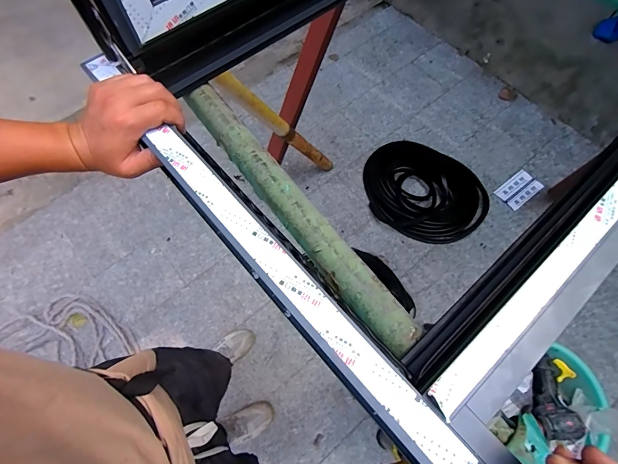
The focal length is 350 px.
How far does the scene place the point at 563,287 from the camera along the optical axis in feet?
1.127

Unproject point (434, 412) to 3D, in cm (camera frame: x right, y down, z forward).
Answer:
(10.7, 15.4, 29.8)

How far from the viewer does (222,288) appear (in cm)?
157.1

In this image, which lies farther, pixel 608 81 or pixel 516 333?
pixel 608 81

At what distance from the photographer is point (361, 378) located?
0.309 meters

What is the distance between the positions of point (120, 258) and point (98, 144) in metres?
1.381

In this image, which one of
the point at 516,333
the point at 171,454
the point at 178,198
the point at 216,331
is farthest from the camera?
the point at 178,198

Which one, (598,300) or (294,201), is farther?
(598,300)

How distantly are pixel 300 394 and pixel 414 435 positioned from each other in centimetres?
122.0

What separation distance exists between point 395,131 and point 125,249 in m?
1.507

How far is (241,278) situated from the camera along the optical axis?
1588 millimetres

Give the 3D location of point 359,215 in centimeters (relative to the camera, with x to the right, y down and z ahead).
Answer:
(24.6, -8.2, 171.2)

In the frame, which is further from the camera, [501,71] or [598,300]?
[501,71]

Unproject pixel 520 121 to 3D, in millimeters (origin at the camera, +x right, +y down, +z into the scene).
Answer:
(1199, -625, 1977)

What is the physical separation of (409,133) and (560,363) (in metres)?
1.323

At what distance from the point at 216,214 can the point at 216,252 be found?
50.83 inches

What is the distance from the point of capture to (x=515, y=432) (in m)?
0.358

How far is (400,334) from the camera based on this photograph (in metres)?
0.399

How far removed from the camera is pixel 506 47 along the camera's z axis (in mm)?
2127

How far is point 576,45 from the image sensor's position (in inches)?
84.52

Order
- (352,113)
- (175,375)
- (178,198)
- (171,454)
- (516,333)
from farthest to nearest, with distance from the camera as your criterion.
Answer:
(352,113) → (178,198) → (175,375) → (171,454) → (516,333)

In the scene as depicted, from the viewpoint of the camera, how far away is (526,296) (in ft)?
1.118

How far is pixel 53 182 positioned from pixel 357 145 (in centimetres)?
163.8
